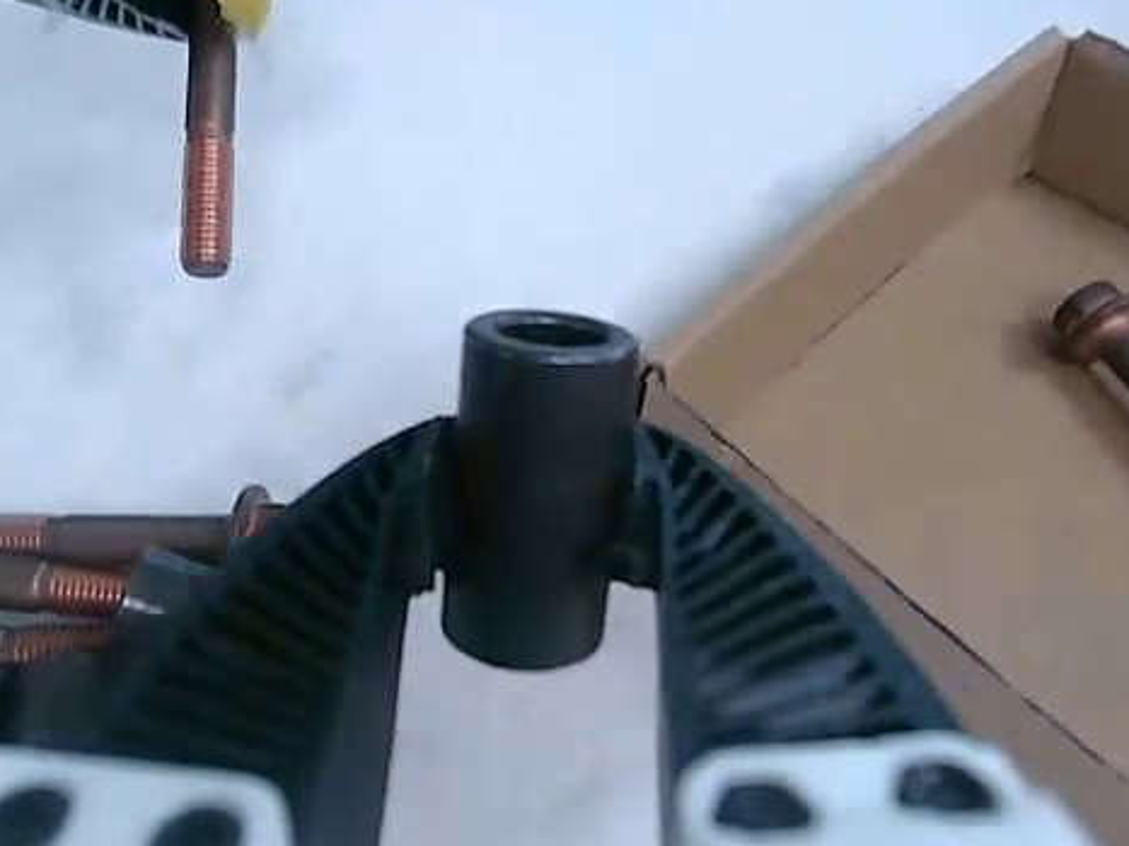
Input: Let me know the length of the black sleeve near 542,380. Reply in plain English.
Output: I make the black sleeve near 542,380 about 4.2 cm.
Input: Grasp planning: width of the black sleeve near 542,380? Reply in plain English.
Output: Approximately 2.1 cm.
